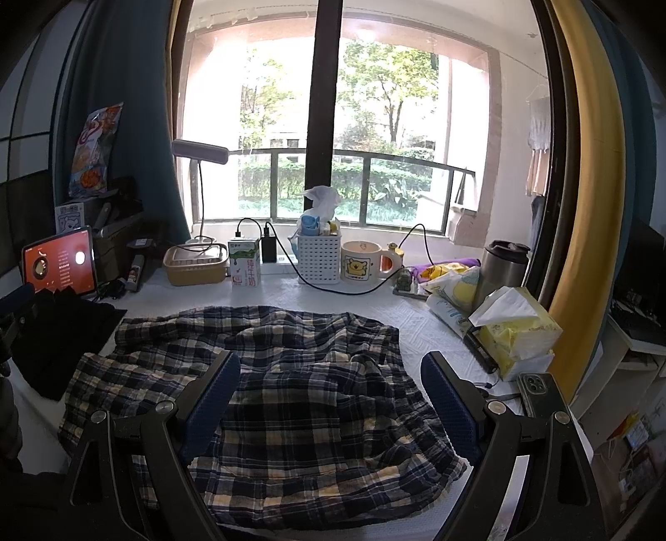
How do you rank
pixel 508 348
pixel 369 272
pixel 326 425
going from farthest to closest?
pixel 369 272 > pixel 508 348 > pixel 326 425

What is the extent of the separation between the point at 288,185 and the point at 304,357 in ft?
6.36

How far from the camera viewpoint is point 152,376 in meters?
0.25

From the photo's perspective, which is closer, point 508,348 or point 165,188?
point 508,348

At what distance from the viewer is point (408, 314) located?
0.48 meters

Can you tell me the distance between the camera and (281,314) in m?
0.40

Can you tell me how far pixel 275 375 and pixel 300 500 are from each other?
4.99 inches

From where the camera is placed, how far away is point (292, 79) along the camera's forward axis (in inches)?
61.71

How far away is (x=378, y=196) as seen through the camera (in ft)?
6.77

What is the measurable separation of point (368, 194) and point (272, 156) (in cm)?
86.7

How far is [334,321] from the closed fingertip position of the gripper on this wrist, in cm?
26.7

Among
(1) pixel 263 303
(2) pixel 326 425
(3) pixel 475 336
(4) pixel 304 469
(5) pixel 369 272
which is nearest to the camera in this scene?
(4) pixel 304 469

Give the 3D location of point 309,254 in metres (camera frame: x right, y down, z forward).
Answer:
(-0.045, -0.067, 0.555)

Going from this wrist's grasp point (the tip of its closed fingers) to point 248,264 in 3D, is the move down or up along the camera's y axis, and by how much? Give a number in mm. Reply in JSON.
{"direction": "up", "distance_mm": 82}

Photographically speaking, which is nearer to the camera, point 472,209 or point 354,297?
point 354,297

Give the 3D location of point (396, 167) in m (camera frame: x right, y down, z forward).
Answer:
(0.557, -0.984, 1.937)

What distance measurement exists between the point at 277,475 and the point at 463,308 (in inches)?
16.67

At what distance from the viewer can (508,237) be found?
5.867ft

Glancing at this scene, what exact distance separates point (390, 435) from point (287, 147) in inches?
83.13

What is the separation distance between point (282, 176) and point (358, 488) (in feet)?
7.00

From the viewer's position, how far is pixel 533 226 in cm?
143.2

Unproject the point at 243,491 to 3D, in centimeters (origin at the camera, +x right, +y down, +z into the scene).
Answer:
(-7.6, 18.1, 16.1)

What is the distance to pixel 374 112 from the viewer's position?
69.18 inches

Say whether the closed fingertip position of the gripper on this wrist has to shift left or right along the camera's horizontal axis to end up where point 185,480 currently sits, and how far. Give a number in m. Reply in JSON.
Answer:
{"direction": "left", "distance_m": 0.035}

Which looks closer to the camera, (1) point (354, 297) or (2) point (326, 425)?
(2) point (326, 425)

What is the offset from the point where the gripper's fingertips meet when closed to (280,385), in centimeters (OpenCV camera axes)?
(-4.9, 6.2, 10.4)

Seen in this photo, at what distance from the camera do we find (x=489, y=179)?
1742mm
